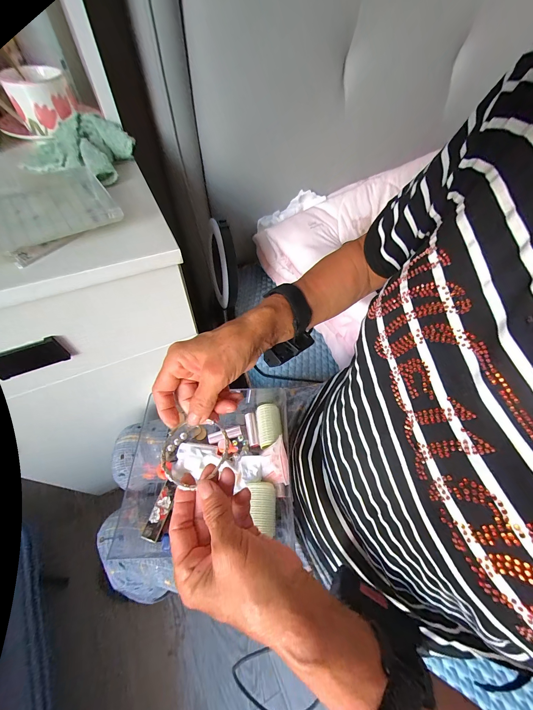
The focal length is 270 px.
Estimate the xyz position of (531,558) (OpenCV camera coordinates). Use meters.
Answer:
(0.104, 0.080, 0.105)

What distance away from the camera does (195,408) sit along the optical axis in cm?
25.2

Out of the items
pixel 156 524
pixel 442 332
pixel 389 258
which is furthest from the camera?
pixel 156 524

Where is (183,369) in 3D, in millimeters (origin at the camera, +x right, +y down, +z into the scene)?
(-78, 14, 252)

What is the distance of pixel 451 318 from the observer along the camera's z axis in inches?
6.12

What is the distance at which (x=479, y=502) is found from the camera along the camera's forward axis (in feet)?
0.396

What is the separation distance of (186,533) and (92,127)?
0.496 meters

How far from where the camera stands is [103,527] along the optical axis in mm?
393

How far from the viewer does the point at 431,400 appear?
149 mm

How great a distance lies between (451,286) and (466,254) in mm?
20

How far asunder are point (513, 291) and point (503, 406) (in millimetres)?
57

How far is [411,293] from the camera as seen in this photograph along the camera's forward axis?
0.170 metres

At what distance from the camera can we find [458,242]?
16.0 centimetres

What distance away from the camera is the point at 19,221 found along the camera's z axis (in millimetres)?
263

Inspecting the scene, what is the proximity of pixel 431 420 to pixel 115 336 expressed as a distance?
351 mm

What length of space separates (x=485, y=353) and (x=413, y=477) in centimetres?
7.7

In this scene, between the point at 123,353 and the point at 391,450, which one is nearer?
the point at 391,450

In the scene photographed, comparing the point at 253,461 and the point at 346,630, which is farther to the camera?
the point at 253,461

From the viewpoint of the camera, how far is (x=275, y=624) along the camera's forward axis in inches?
6.64

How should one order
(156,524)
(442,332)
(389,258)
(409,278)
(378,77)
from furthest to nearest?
(378,77)
(156,524)
(389,258)
(409,278)
(442,332)

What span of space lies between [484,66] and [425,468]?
0.956 m

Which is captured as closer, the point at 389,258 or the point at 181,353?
the point at 181,353

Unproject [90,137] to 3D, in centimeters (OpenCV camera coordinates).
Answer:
(-23.5, -29.0, 35.8)
